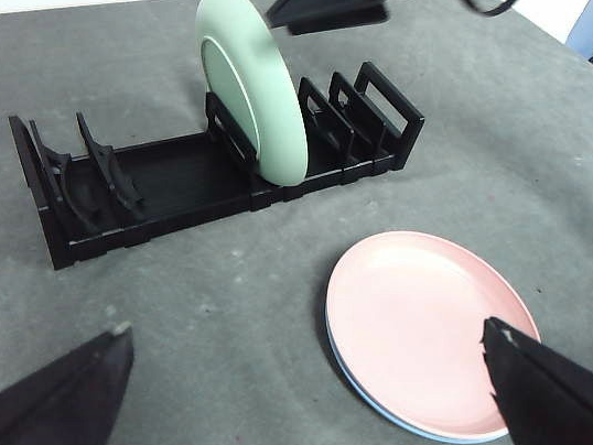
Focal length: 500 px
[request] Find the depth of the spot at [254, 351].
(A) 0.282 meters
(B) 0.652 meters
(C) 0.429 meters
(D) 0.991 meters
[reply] C
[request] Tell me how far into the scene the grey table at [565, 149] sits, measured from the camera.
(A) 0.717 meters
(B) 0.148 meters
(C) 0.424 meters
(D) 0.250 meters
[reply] A
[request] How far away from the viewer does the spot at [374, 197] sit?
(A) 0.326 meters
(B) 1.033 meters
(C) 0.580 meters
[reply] C
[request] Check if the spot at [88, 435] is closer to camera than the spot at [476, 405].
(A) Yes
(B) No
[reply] A
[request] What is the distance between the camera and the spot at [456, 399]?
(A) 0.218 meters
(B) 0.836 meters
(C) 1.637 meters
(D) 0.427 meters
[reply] D
